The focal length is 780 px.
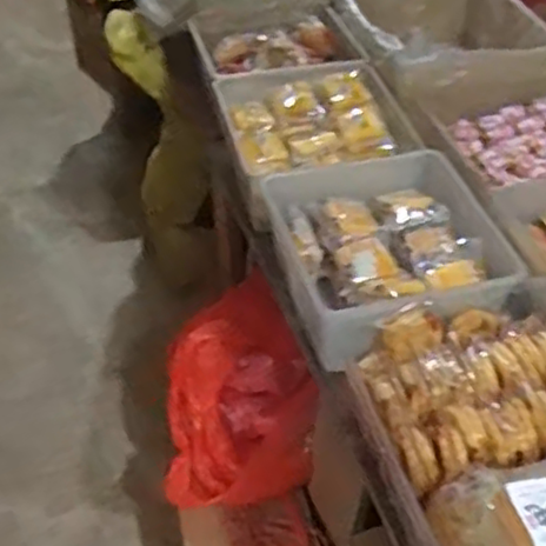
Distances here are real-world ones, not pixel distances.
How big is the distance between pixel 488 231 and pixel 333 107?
364 millimetres

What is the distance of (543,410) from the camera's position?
0.867 m

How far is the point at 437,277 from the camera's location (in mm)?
1078

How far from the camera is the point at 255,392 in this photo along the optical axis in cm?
135.5

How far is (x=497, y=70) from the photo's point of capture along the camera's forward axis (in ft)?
4.298

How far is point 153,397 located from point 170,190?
1.711 ft

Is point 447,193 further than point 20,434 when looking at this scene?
No

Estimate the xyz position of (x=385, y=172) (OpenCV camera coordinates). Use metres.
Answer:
(0.176, -0.157, 1.209)

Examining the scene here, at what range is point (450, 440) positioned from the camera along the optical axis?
0.831 meters

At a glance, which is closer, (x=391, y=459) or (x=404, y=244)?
(x=391, y=459)

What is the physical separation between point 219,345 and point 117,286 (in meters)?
0.839

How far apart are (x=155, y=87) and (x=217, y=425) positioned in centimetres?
76.0

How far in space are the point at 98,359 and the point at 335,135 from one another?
910mm

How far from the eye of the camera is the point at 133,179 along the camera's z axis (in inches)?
88.73

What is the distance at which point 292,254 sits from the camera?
3.787 feet

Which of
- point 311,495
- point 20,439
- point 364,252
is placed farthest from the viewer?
point 20,439

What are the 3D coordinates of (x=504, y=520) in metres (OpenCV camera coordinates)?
(0.193, 0.207, 0.649)

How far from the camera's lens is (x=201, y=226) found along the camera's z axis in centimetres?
177.7

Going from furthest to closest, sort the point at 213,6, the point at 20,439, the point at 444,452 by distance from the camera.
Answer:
the point at 20,439, the point at 213,6, the point at 444,452

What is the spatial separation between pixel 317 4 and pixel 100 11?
742mm

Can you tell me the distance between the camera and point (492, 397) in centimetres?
87.7

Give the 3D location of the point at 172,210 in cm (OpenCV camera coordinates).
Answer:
(-24.8, -15.6, 195.6)

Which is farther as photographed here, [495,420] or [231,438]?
[231,438]
